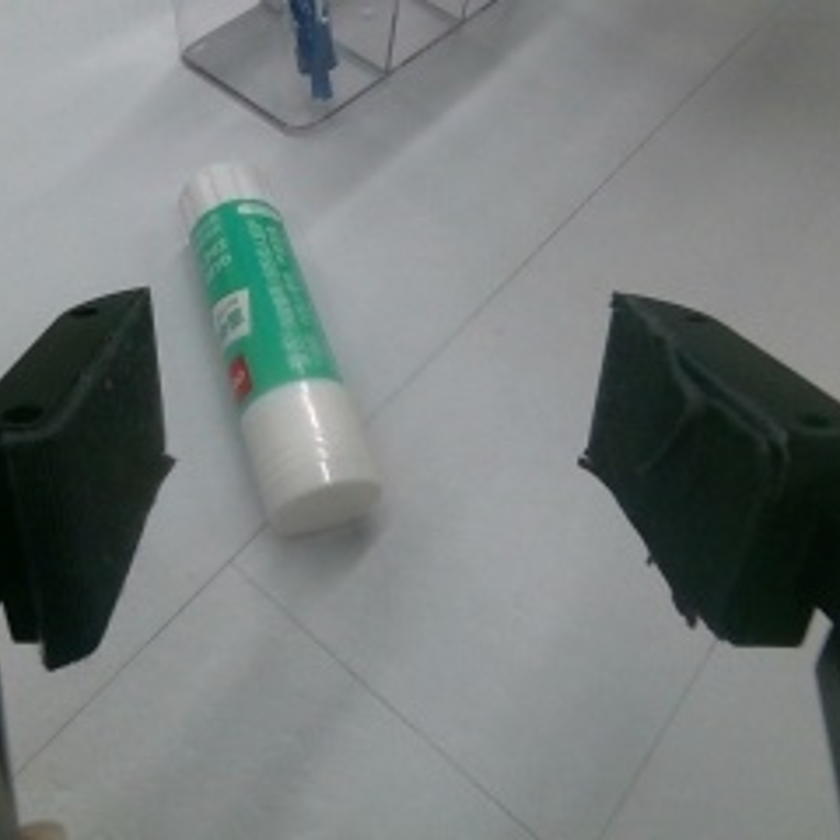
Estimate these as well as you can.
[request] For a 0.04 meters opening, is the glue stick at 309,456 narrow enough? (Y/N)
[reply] Y
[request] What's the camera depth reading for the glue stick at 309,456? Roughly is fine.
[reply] around 0.16 meters
